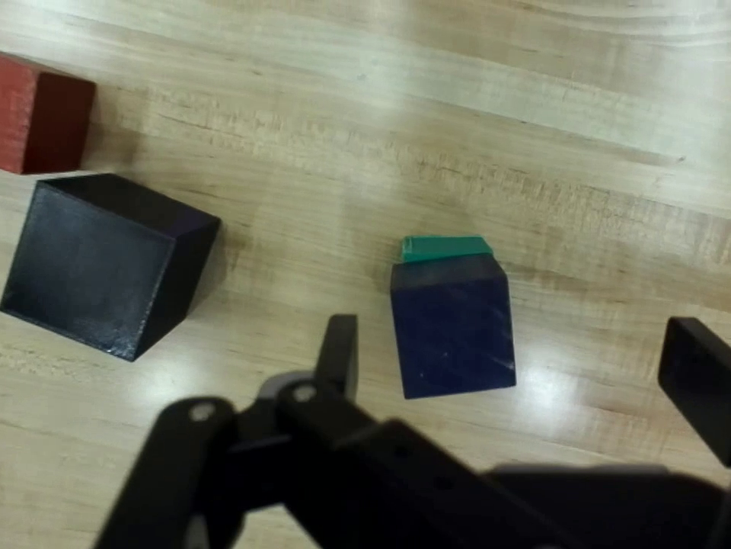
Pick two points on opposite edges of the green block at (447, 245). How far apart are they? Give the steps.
Actual span ≈ 4.7 cm
Endpoints: (402, 250), (486, 242)
Span in pixels = √((486 - 402)² + (250 - 242)²) = 84 px
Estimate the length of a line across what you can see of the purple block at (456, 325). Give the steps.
Actual span ≈ 4.8 cm
Endpoints: (395, 332), (511, 319)
Span in pixels = √((511 - 395)² + (332 - 319)²) = 117 px
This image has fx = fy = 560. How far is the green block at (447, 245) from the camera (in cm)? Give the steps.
Distance = focal length · actual span / span in pixels = 560 · 4.7 / 84 = 31.3 cm
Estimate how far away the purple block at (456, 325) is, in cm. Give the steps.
Distance = focal length · actual span / span in pixels = 560 · 4.8 / 117 = 23.0 cm
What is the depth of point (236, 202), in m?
0.318
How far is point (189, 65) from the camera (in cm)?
30.2
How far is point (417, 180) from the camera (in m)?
0.315
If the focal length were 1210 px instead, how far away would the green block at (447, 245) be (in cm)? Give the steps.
Distance = focal length · actual span / span in pixels = 1210 · 4.7 / 84 = 67.7 cm
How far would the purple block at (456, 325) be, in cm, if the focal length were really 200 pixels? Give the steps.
Distance = focal length · actual span / span in pixels = 200 · 4.8 / 117 = 8.2 cm
